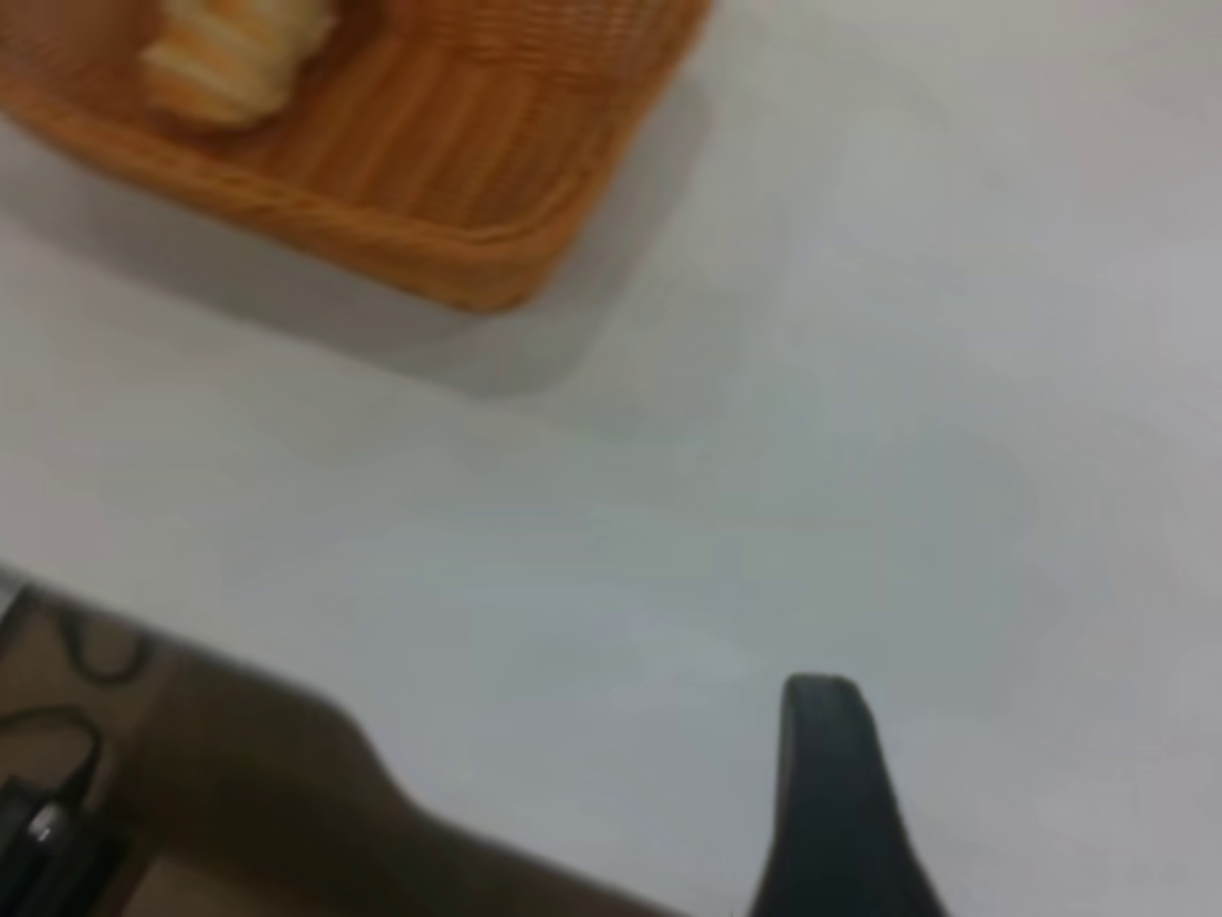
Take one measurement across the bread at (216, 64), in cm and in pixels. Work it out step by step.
True size ≈ 6.8 cm
Endpoints: (144, 64), (302, 64)
Size in pixels = 302 - 144 = 158 px
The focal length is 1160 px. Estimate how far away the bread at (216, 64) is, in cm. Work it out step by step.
Depth = focal length × true size / size in pixels = 1160 × 6.8 / 158 = 49.9 cm
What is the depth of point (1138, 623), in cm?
45.1
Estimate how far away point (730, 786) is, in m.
0.42
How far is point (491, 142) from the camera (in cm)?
54.7
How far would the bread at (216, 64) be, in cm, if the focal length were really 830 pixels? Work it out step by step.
Depth = focal length × true size / size in pixels = 830 × 6.8 / 158 = 35.7 cm
